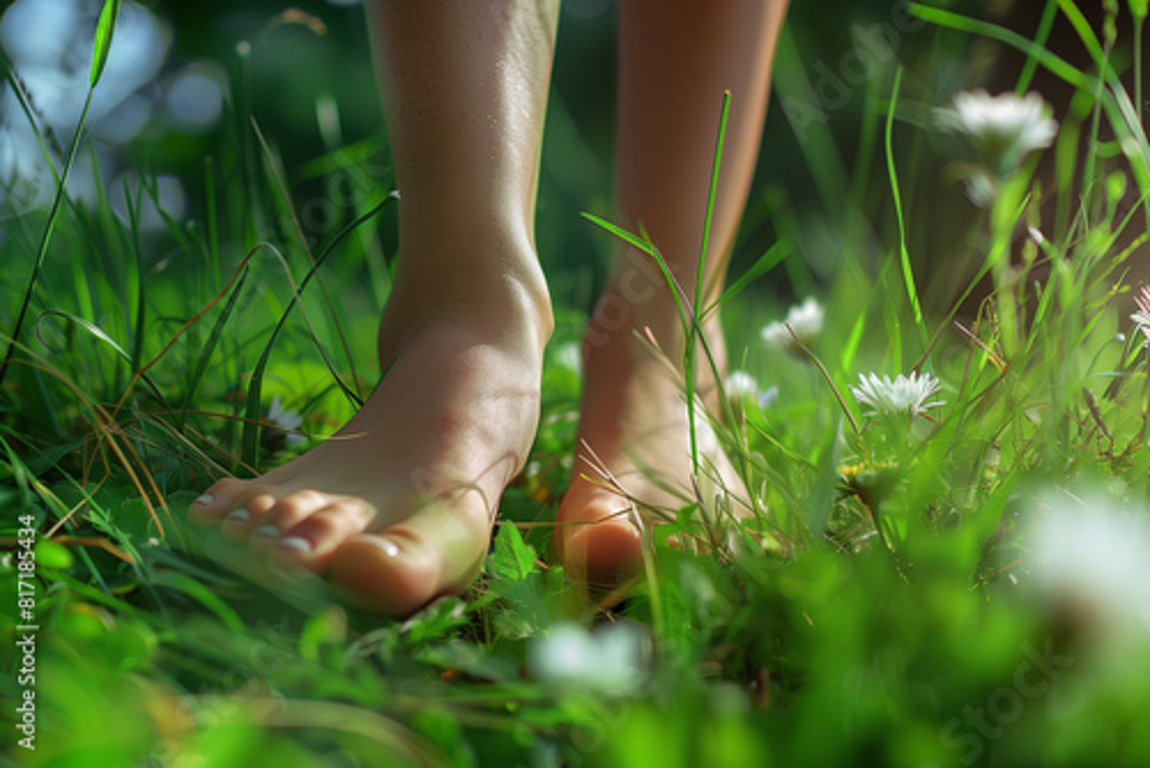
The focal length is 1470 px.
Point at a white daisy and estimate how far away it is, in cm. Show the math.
Position in the image: (1001, 127)
Edge pixels: (937, 113), (1056, 134)
Apparent span = √((1056 − 937)² + (134 − 113)²) = 121 px
Real span ≈ 5.0 cm
Depth = focal length × real span ÷ apparent span = 1470 × 5.0 ÷ 121 = 60.7 cm
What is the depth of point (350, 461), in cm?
59.9
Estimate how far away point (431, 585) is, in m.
0.528
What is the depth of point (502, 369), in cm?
62.8
